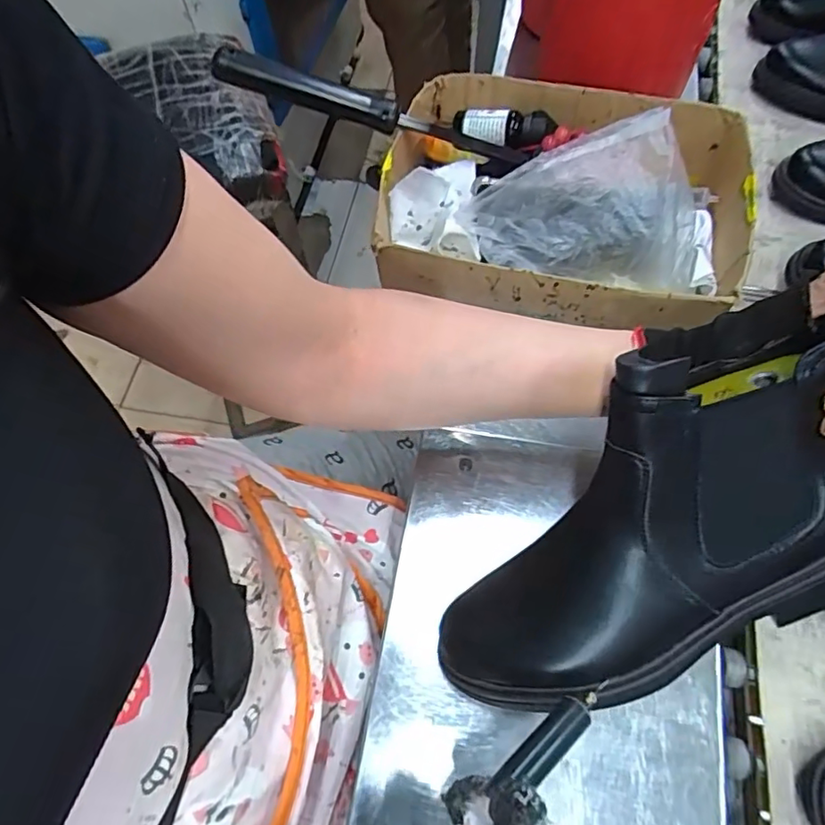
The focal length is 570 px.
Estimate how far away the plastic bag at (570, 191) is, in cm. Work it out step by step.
Opposite edges: (468, 205), (697, 205)
Actual size ~ 16.9 cm
Size in the image = 697 - 468 = 229 px
Distance = focal length * actual size / size in the image = 570 * 16.9 / 229 = 42.1 cm
